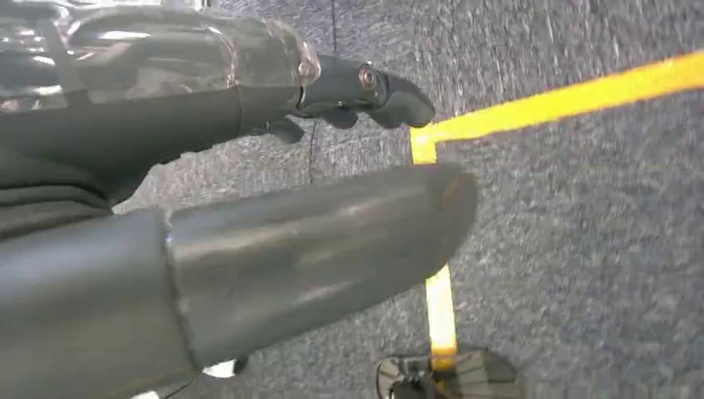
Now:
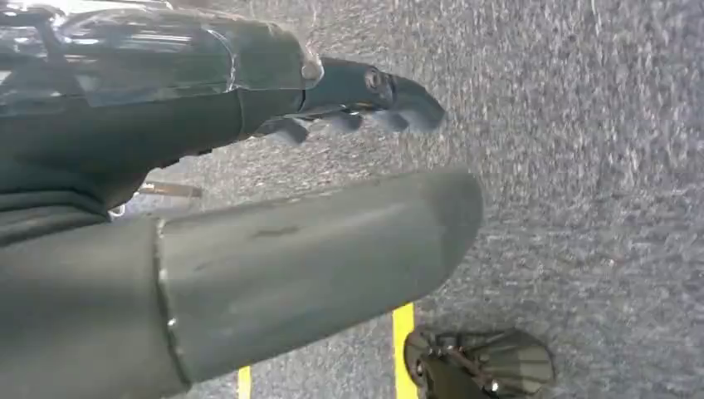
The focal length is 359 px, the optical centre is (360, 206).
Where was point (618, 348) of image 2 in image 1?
[565, 370]
